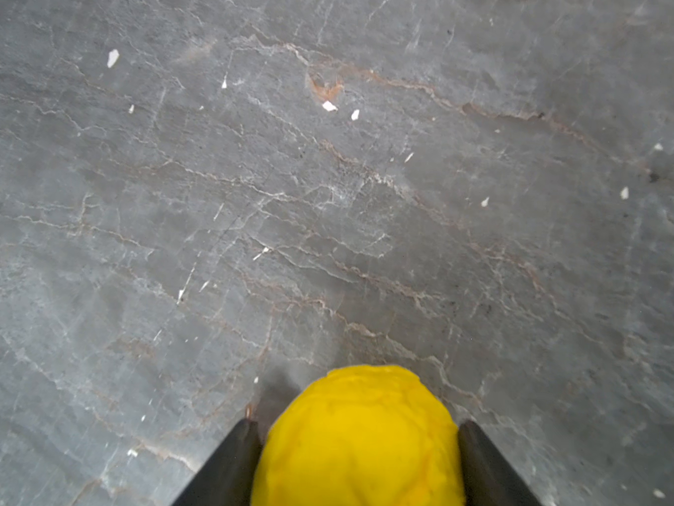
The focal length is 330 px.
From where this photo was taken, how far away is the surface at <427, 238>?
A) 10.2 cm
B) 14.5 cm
B
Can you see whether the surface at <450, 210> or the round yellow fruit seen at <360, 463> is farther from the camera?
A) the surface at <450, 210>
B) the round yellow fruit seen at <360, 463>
A
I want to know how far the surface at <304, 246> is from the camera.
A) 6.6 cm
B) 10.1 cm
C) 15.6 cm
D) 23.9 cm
C
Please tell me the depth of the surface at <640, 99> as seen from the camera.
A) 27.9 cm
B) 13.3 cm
B
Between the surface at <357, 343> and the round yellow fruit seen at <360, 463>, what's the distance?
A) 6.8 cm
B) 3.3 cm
A
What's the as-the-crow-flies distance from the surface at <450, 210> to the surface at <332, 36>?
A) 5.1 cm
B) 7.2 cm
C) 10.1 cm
C
